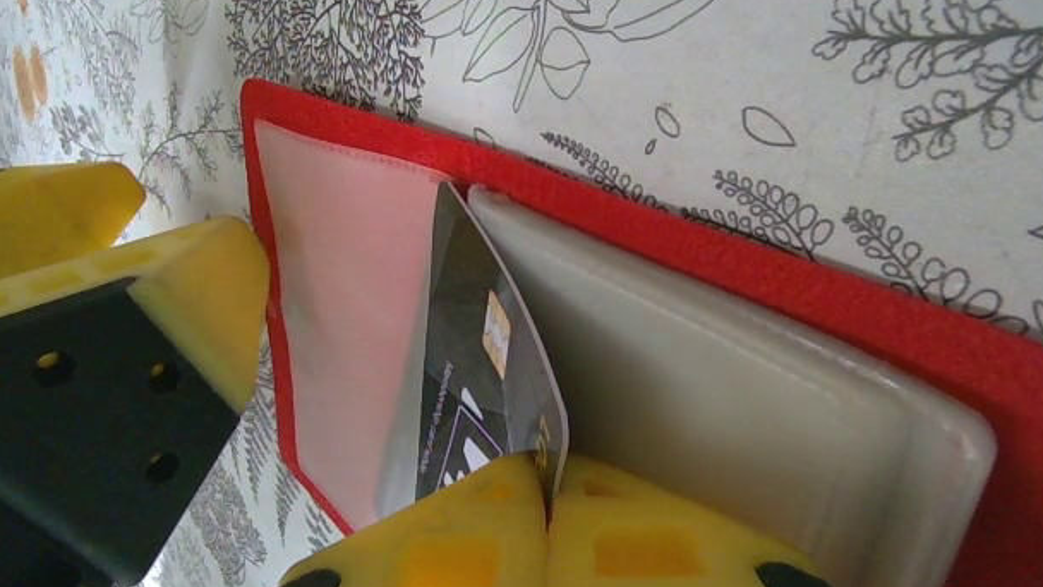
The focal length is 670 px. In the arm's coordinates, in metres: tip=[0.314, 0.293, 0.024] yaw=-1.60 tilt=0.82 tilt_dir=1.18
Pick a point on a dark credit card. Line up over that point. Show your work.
Dark credit card: at (472, 366)
Going straight down, the gripper lands at: (602, 460)
Offset right in the picture: about -0.022 m
Offset up in the picture: about 0.011 m
Picture right, in the arm's axes = (cos(yaw), sin(yaw)) = (cos(-1.60), sin(-1.60)) = (-0.029, -1.000)
Picture up, in the arm's axes = (-sin(yaw), cos(yaw)) = (1.000, -0.029)
Move = offset right * picture right + offset up * picture up = -0.022 * (-0.029, -1.000) + 0.011 * (1.000, -0.029) = (0.012, 0.022) m
Target = tip + move = (0.314, 0.293) + (0.012, 0.022) = (0.326, 0.315) m
Distance to move = sqrt(0.012^2 + 0.022^2) = 0.025 m
Already lined up (within 0.02 m)? 0.025 >= 0.02, so no
